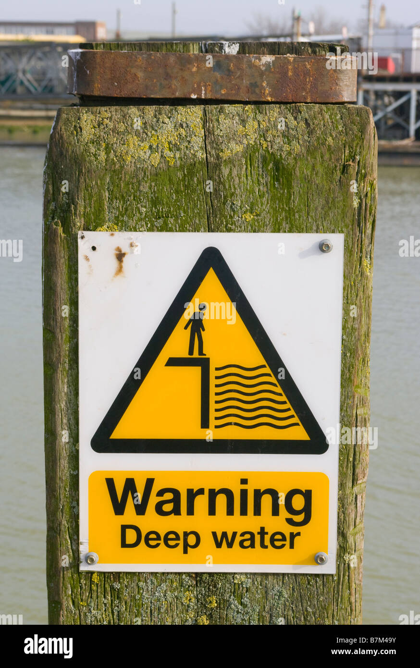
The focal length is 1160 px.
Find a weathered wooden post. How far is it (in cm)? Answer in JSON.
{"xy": [183, 202], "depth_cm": 110.0}
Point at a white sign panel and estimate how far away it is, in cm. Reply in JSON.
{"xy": [209, 400], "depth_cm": 111.0}
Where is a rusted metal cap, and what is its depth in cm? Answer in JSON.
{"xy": [212, 77], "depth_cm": 109.8}
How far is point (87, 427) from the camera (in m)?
1.122
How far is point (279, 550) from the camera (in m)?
1.131
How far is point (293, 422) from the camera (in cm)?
111.9
